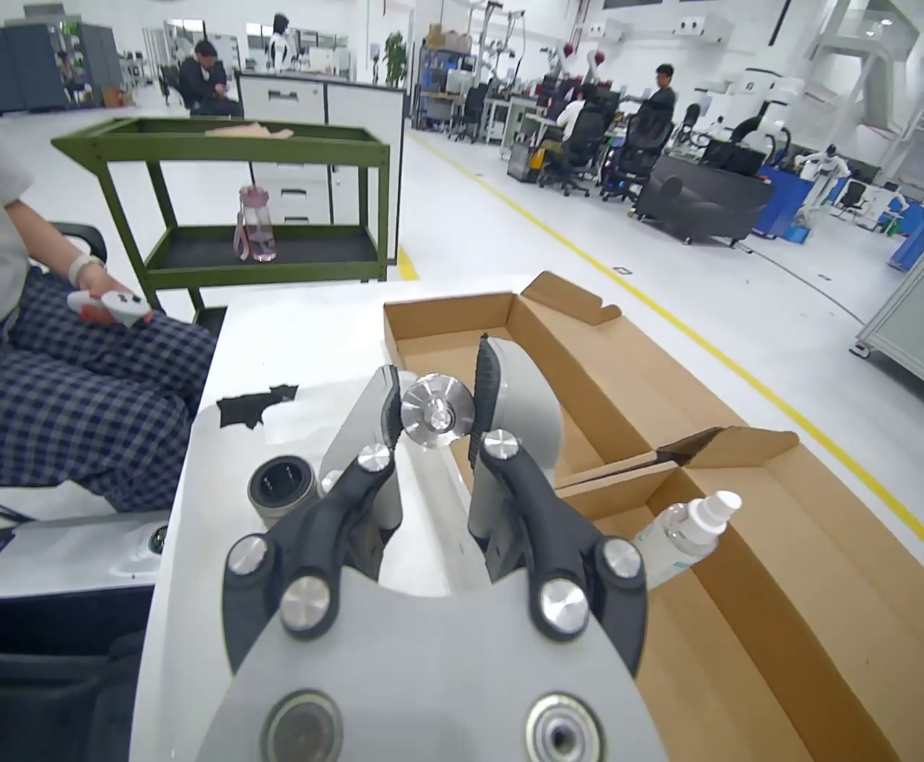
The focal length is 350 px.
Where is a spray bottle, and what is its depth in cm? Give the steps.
Position in the image: (684, 532)
Edges: (671, 506), (703, 557)
Size in pixels = √((703 - 671)² + (557 - 506)²) = 60 px
Real size ≈ 4.0 cm
Depth = focal length · real size / size in pixels = 350 · 4.0 / 60 = 23.3 cm
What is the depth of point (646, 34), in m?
4.971
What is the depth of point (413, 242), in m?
2.377
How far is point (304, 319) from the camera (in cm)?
56.1
